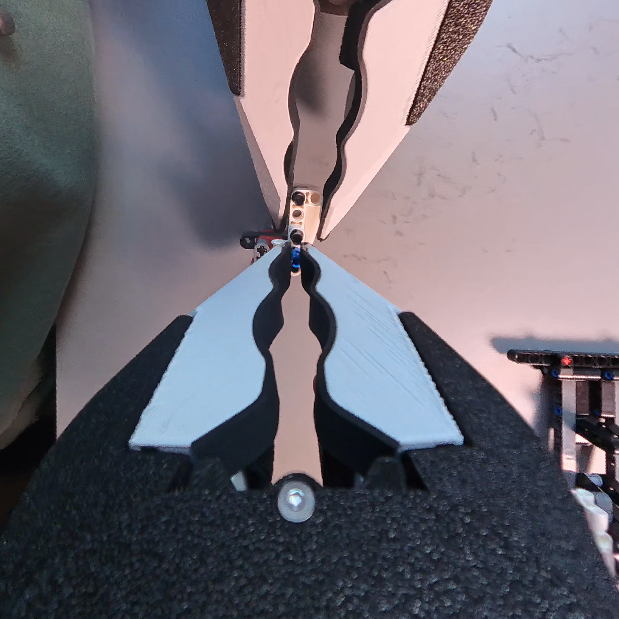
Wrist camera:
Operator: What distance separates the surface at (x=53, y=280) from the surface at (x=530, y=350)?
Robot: ~273 millimetres
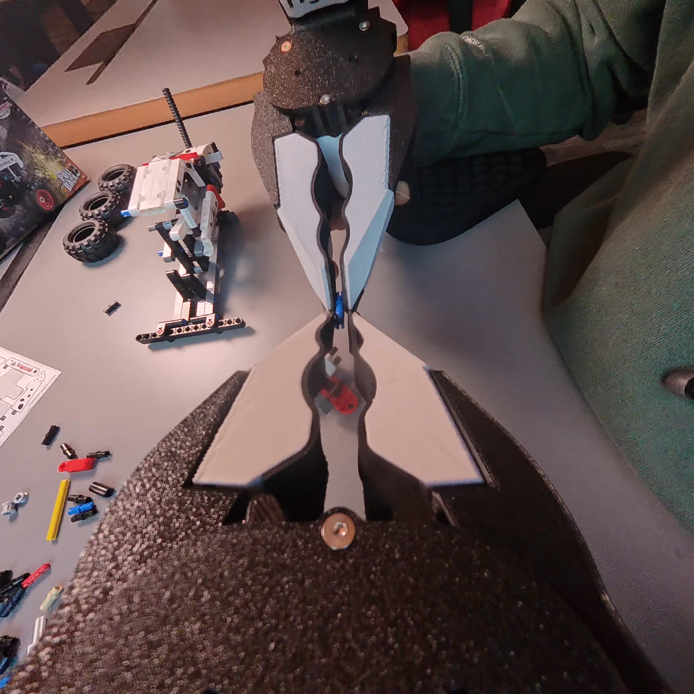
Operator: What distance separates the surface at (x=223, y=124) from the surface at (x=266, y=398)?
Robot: ~560 millimetres
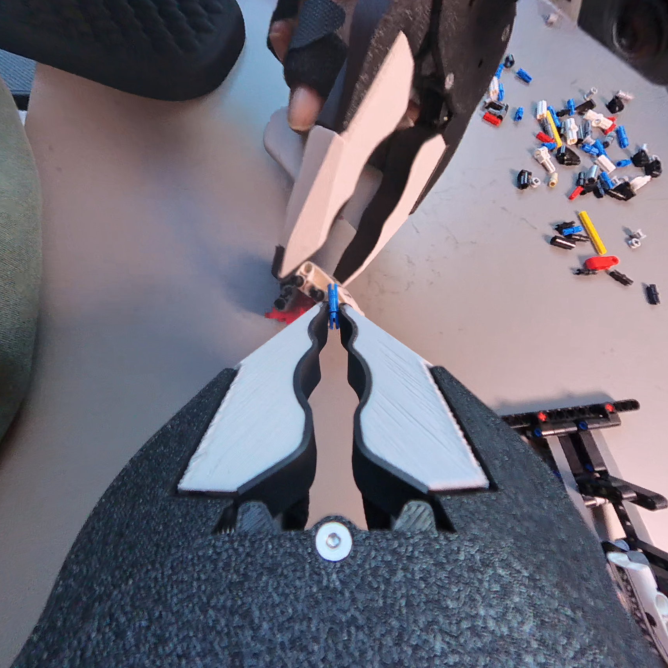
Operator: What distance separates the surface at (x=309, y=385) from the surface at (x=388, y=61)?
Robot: ~120 millimetres
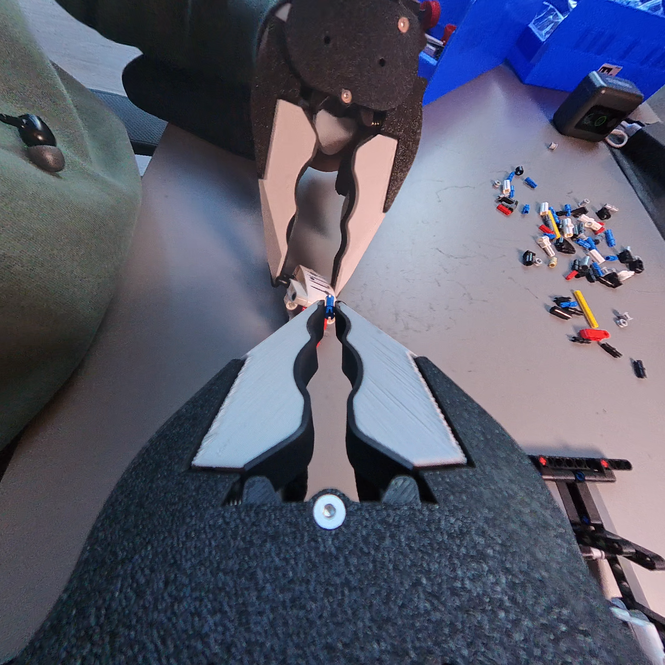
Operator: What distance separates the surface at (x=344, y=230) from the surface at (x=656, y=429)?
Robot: ~296 millimetres
